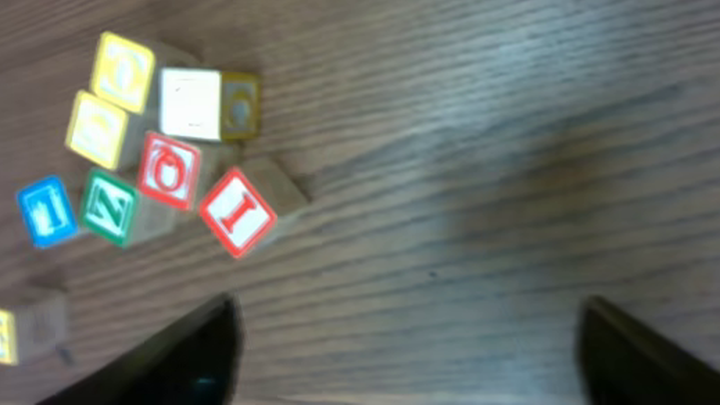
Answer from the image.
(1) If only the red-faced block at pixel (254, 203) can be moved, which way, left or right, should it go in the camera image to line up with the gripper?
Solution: right
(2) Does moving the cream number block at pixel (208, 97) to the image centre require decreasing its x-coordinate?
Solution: no
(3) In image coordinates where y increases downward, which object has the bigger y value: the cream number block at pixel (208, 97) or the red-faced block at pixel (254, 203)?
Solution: the red-faced block
